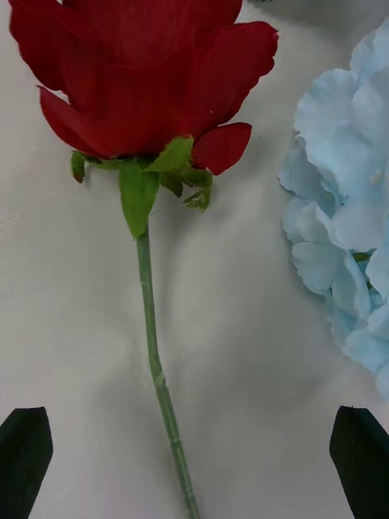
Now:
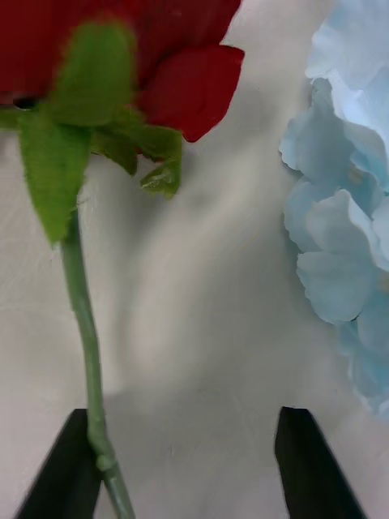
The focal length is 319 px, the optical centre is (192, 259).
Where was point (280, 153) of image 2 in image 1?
[279, 179]
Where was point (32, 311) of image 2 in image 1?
[111, 286]
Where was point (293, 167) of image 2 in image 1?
[288, 188]
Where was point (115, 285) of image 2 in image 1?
[165, 269]
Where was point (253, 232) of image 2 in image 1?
[260, 234]
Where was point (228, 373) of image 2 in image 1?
[243, 335]
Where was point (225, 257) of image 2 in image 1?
[240, 252]
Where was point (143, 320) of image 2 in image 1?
[184, 294]
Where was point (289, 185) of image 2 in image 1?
[285, 201]
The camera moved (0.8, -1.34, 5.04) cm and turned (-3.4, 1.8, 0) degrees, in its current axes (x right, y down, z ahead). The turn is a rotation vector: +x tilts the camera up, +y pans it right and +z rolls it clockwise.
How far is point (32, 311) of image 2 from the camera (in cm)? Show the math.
Same point in image 1: (111, 286)
Lens distortion: small
Without the rotation = (111, 286) rotated by (3.4, -1.8, 0) degrees = (101, 267)
Parallax in x = 101 - 32 = 69 px
Pixels from centre = 101 - 192 = -91 px
Depth = (focal length * move right - pixels from centre * move ahead) / parallax = (319 * 0.8 - (-91) * 5.04) / 69 = (255.2 - (-458.64)) / 69 = 713.84 / 69 = 10.3 cm
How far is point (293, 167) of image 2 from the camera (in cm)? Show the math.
Same point in image 1: (288, 188)
Lens distortion: small
Without the rotation = (288, 188) rotated by (3.4, -1.8, 0) degrees = (279, 169)
Parallax in x = 279 - 293 = -14 px
Pixels from centre = 279 - 192 = 87 px
Depth = (focal length * move right - pixels from centre * move ahead) / parallax = (319 * 0.8 - 87 * 5.04) / (-14) = (255.2 - 438.48) / (-14) = -183.28 / (-14) = 13.1 cm
